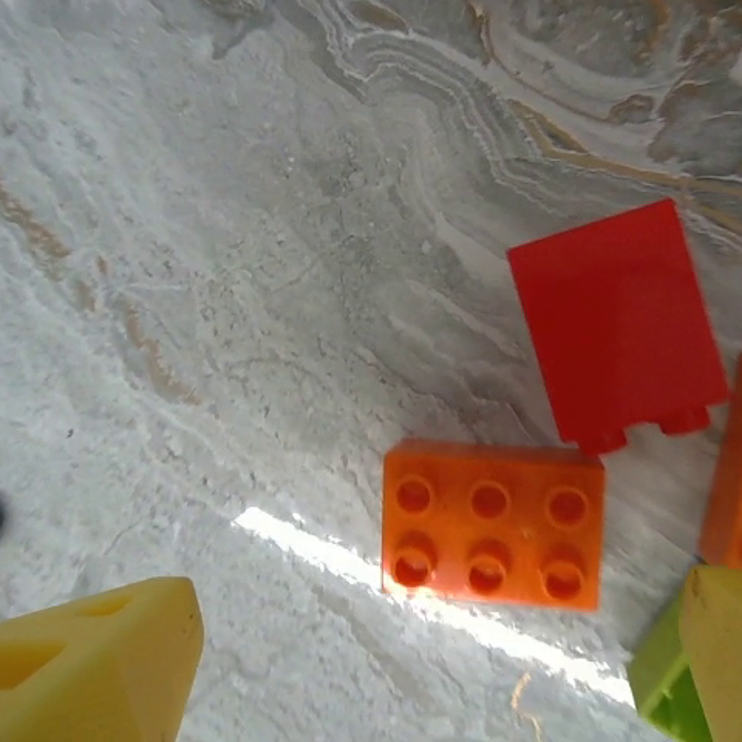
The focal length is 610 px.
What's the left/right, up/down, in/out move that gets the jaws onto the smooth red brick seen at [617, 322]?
right: 1.3 inches, up: 1.3 inches, forward: 1.4 inches
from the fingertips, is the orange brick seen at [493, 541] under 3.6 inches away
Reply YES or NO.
YES
